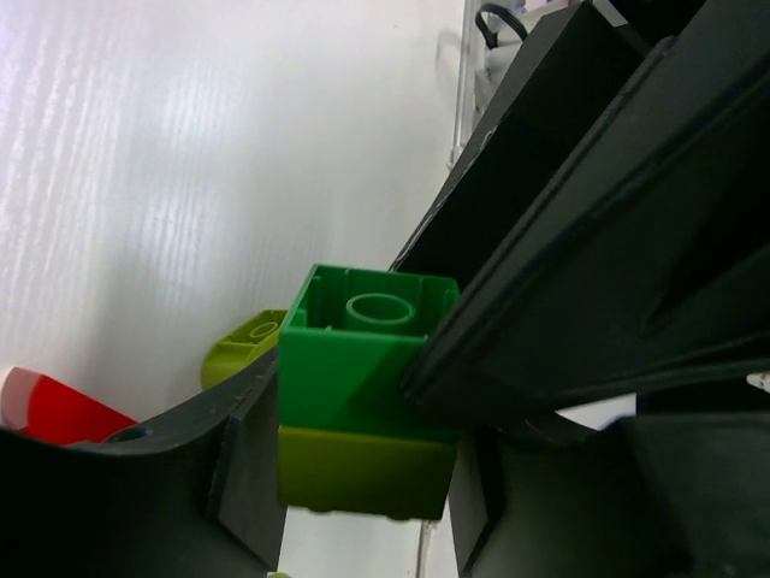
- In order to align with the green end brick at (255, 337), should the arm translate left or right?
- left
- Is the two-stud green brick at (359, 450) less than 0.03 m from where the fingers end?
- no
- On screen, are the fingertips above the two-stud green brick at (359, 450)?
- yes
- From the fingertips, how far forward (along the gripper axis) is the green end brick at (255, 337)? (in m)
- approximately 0.04 m
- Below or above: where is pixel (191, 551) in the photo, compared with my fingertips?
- below
